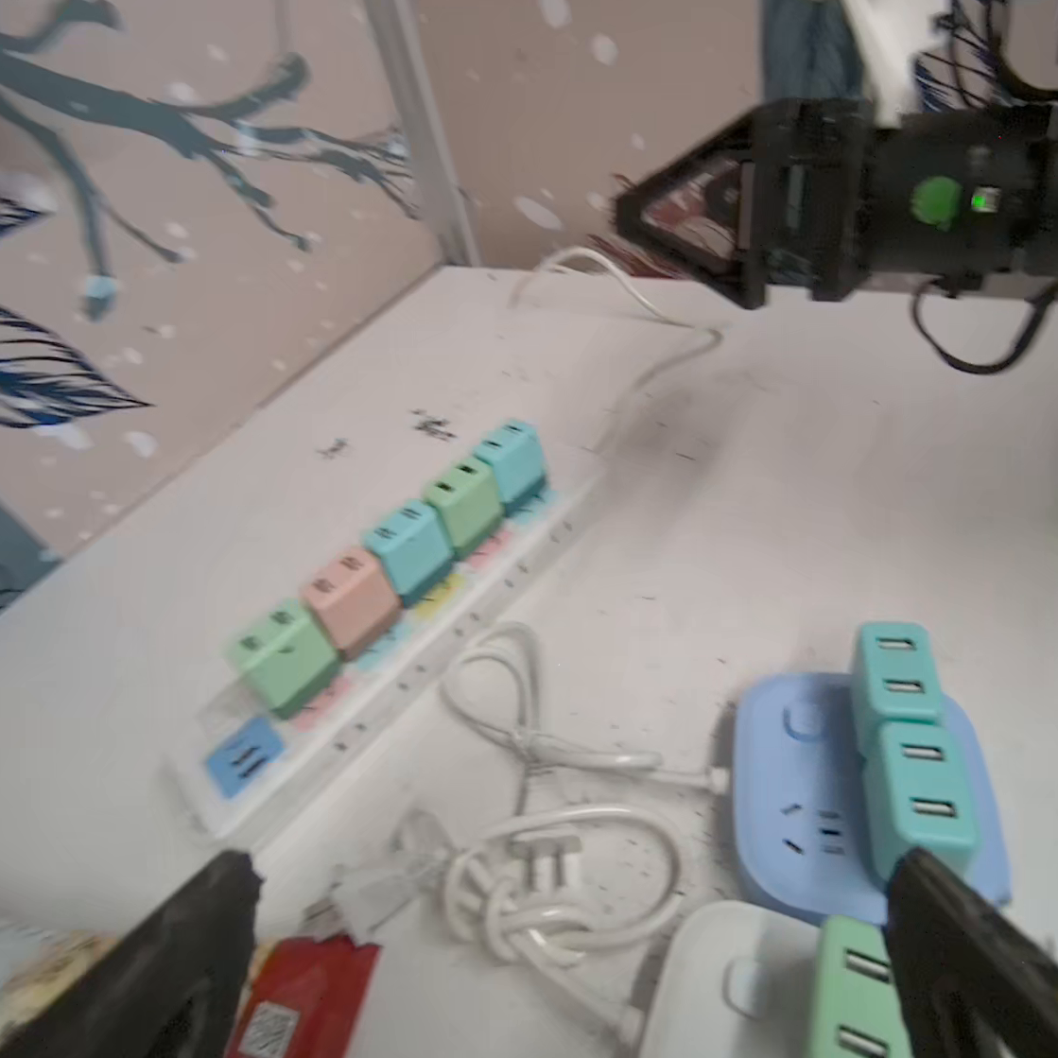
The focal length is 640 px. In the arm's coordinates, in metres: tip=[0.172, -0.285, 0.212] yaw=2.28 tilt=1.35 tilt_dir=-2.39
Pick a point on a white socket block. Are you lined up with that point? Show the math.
White socket block: pixel (723, 1003)
Going straight down, the gripper lands: below the picture
Error right in the picture ≈ 0.021 m
Error up in the picture ≈ 0.031 m
Picture right, in the arm's axes = (cos(yaw), sin(yaw)) = (cos(2.28), sin(2.28)) = (-0.651, 0.759)
Picture up, in the arm's axes = (-sin(yaw), cos(yaw)) = (-0.759, -0.651)
Move = error right · picture right + error up · picture up = 0.021 · (-0.651, 0.759) + 0.031 · (-0.759, -0.651) = (-0.037, -0.004) m
Target = tip + move = (0.172, -0.285) + (-0.037, -0.004) = (0.135, -0.289) m
Distance to move = √((-0.037)² + (-0.004)²) = 0.037 m
Lined up (within 0.02 m)? 0.037 ≥ 0.02, so no
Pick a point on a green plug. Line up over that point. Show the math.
Green plug: pixel (856, 1013)
Going straight down, the gripper lands: below the picture
Error right in the picture ≈ 0.056 m
Error up in the picture ≈ 0.013 m
Picture right, in the arm's axes = (cos(yaw), sin(yaw)) = (cos(2.28), sin(2.28)) = (-0.651, 0.759)
Picture up, in the arm's axes = (-sin(yaw), cos(yaw)) = (-0.759, -0.651)
Move = error right · picture right + error up · picture up = 0.056 · (-0.651, 0.759) + 0.013 · (-0.759, -0.651) = (-0.046, 0.034) m
Target = tip + move = (0.172, -0.285) + (-0.046, 0.034) = (0.126, -0.251) m
Distance to move = √((-0.046)² + 0.034²) = 0.057 m
Lined up before moving (within 0.02 m)? 0.057 ≥ 0.02, so no
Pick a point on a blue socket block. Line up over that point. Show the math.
Blue socket block: pixel (804, 795)
Going straight down, the gripper lands: below the picture
Error right in the picture ≈ 0.066 m
Error up in the picture ≈ 0.091 m
Picture right, in the arm's axes = (cos(yaw), sin(yaw)) = (cos(2.28), sin(2.28)) = (-0.651, 0.759)
Picture up, in the arm's axes = (-sin(yaw), cos(yaw)) = (-0.759, -0.651)
Move = error right · picture right + error up · picture up = 0.066 · (-0.651, 0.759) + 0.091 · (-0.759, -0.651) = (-0.112, -0.009) m
Target = tip + move = (0.172, -0.285) + (-0.112, -0.009) = (0.060, -0.294) m
Distance to move = √((-0.112)² + (-0.009)²) = 0.112 m
Lined up before moving (within 0.02 m)? 0.112 ≥ 0.02, so no
